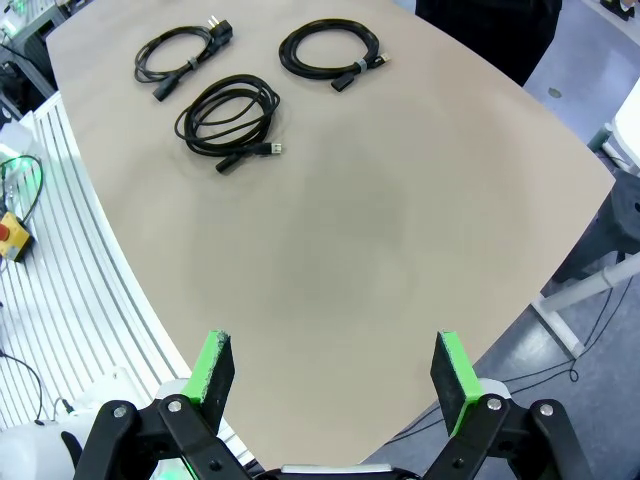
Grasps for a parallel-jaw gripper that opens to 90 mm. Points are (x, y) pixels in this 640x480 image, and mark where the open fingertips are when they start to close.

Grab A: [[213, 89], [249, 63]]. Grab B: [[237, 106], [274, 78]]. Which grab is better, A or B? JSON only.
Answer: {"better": "B", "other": "finger_hits_object"}

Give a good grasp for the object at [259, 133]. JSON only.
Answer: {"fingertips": [[231, 112], [291, 117]]}

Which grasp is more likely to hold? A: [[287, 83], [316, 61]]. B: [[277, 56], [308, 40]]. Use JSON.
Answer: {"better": "A", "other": "slips"}

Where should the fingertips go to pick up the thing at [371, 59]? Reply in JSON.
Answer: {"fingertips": [[360, 49], [384, 48]]}

